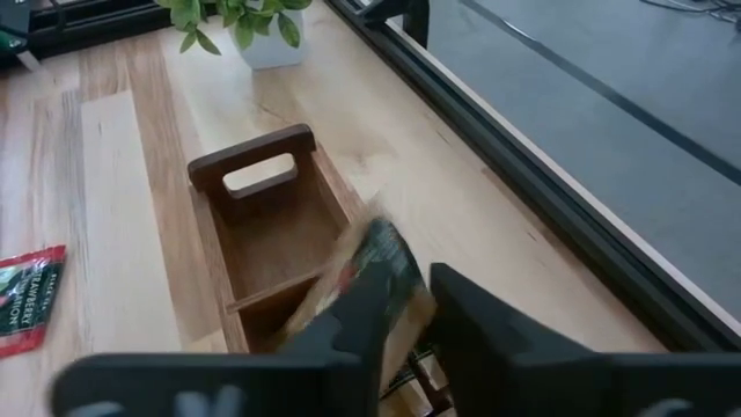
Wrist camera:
- How far forward along the gripper's pointing direction does the dark tea packet at pixel (31,270) sit relative to the gripper's fingertips?
[A] 4.2 inches [B] 1.0 inches [C] 2.1 inches [D] 0.5 inches
- [A] 4.2 inches
- The dark tea packet at pixel (31,270) sits on which side of the fingers, left or right?
[A] right [B] left
- [B] left
